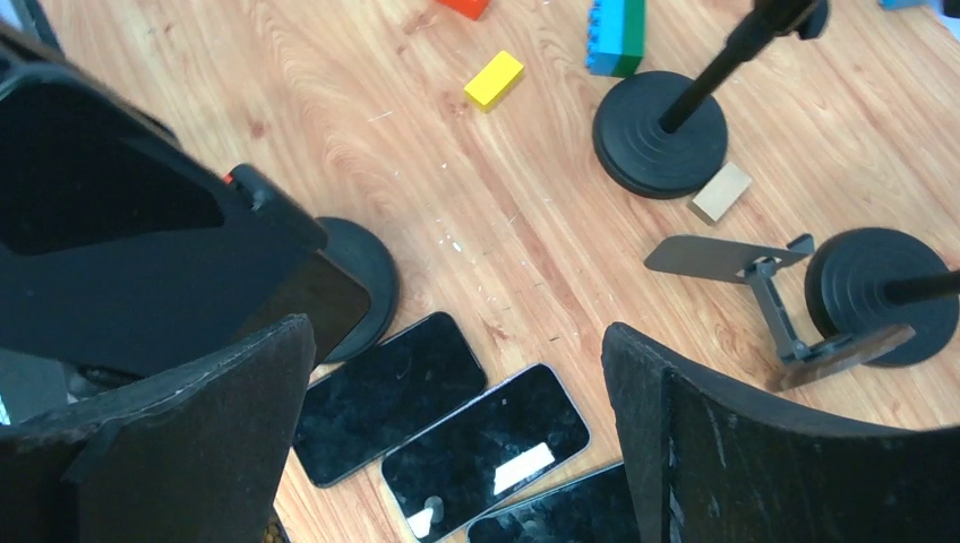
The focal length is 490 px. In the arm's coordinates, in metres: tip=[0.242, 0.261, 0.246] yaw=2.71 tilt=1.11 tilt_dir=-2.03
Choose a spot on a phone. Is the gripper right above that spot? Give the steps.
Phone: at (514, 432)
Where the gripper would land: (456, 362)
Error right in the picture ≈ 0.044 m
Error up in the picture ≈ -0.052 m
Picture right, in the arm's axes = (cos(yaw), sin(yaw)) = (cos(2.71), sin(2.71)) = (-0.908, 0.418)
Picture up, in the arm's axes = (-sin(yaw), cos(yaw)) = (-0.418, -0.908)
Move = error right × picture right + error up × picture up = 0.044 × (-0.908, 0.418) + (-0.052) × (-0.418, -0.908) = (-0.018, 0.066) m
Goal = tip + move = (0.242, 0.261) + (-0.018, 0.066) = (0.224, 0.327) m
Distance to move = √((-0.018)² + 0.066²) = 0.068 m
Lined up (within 0.02 m)? 0.068 ≥ 0.02, so no
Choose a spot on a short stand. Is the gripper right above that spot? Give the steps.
Short stand: at (725, 260)
Where the gripper would land: (456, 362)
Error right in the picture ≈ 0.197 m
Error up in the picture ≈ 0.071 m
Picture right, in the arm's axes = (cos(yaw), sin(yaw)) = (cos(2.71), sin(2.71)) = (-0.908, 0.418)
Picture up, in the arm's axes = (-sin(yaw), cos(yaw)) = (-0.418, -0.908)
Move = error right × picture right + error up × picture up = 0.197 × (-0.908, 0.418) + 0.071 × (-0.418, -0.908) = (-0.209, 0.018) m
Goal = tip + move = (0.242, 0.261) + (-0.209, 0.018) = (0.033, 0.279) m
Distance to move = √((-0.209)² + 0.018²) = 0.210 m
Lined up (within 0.02 m)? 0.210 ≥ 0.02, so no
